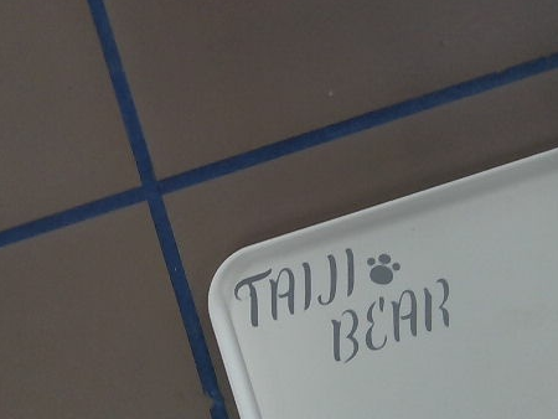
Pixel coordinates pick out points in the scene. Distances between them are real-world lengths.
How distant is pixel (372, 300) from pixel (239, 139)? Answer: 134 millimeters
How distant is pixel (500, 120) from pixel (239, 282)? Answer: 198 millimeters
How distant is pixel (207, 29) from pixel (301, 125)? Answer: 89 millimeters
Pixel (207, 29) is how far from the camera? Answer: 386 millimeters
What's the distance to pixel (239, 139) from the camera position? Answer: 377 millimeters
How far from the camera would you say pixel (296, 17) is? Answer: 387 millimeters
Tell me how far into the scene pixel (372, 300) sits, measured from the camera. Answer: 362 millimeters
